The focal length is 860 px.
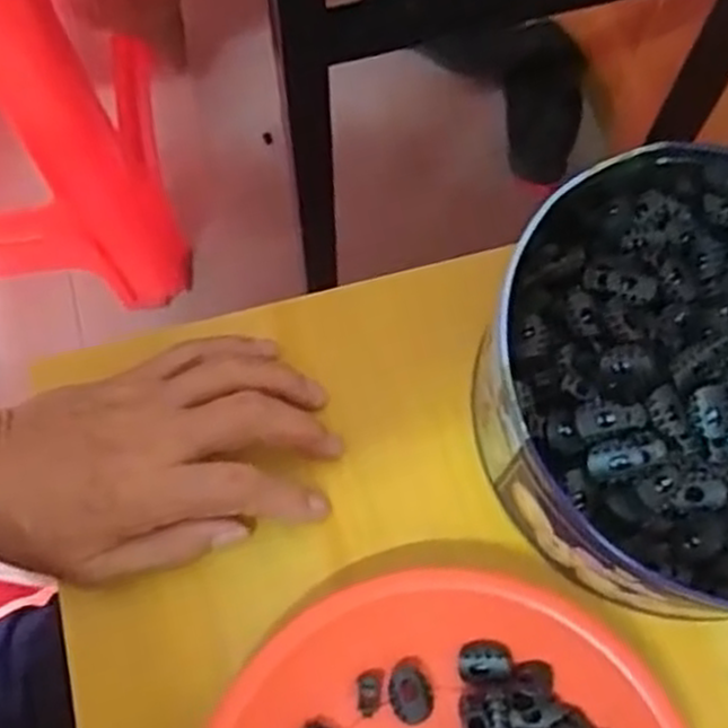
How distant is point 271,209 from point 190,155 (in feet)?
0.396

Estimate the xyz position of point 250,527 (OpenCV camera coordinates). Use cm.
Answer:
(-4.9, 7.1, 38.1)

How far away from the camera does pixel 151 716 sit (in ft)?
1.280

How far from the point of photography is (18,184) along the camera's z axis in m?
1.263

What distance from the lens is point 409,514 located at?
0.406 metres

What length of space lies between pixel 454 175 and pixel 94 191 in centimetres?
55.0

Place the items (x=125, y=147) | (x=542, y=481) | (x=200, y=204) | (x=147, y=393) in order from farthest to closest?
(x=200, y=204) > (x=125, y=147) > (x=147, y=393) > (x=542, y=481)

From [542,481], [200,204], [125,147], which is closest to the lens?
[542,481]

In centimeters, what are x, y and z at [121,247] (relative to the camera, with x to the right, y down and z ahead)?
(-25.7, -12.4, 92.6)

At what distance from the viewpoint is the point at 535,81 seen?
1.115 m

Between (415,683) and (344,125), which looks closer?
(415,683)

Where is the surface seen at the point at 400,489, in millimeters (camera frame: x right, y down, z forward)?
(18, 59, 412)

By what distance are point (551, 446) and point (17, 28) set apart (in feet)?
1.827

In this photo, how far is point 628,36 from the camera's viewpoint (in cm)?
95.0

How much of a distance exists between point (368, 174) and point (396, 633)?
0.960 m

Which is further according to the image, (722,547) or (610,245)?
(610,245)

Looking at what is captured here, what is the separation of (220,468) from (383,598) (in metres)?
0.086

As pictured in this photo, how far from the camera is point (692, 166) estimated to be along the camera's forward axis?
40.3cm

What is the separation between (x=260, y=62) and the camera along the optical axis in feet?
3.430

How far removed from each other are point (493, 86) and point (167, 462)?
2.996 feet

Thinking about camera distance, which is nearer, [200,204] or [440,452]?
[440,452]

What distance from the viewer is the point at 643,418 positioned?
348mm

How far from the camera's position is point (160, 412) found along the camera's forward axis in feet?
1.221
